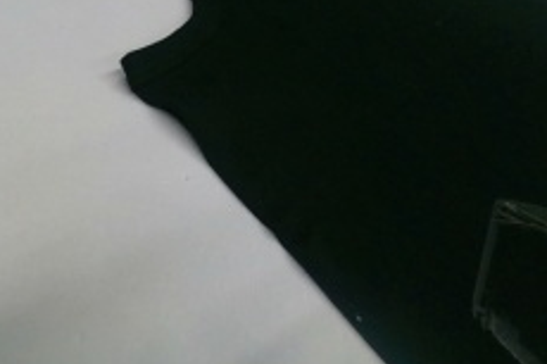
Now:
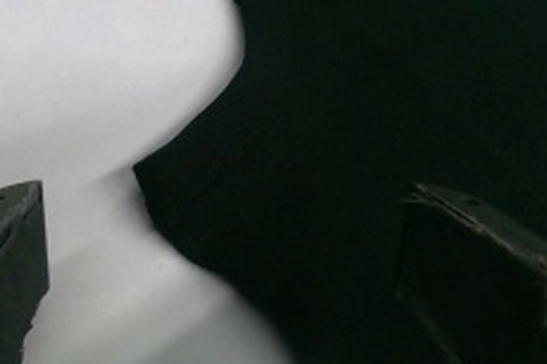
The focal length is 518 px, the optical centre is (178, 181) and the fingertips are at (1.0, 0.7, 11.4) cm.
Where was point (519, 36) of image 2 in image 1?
[387, 14]
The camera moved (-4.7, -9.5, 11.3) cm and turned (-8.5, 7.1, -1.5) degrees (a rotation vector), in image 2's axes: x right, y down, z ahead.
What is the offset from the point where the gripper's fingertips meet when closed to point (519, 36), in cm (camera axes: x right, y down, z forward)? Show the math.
In image 1: (387, 14)
Lens distortion: small
With the camera's turn undone = (387, 14) rotated by (8.5, -7.1, 1.5) degrees = (331, -61)
Parallax in x = 331 − 519 = -188 px
Pixels from centre = 331 − 178 = 153 px
Depth = (focal length × move right − pixels from centre × move ahead) / parallax = (518 × (-4.7) − 153 × 11.3) / (-188) = (-2434.6 − 1728.9) / (-188) = -4163.5 / (-188) = 22.1 cm
Right of the camera ≈ 14.7 cm
Down from the camera ≈ -6.2 cm
From the fingertips = (right, down, depth) − fingertips = (14.7, -6.2, 22.1) − (1.0, 0.7, 11.4) = (13.7, -6.9, 10.7) cm
Between the fingers? no
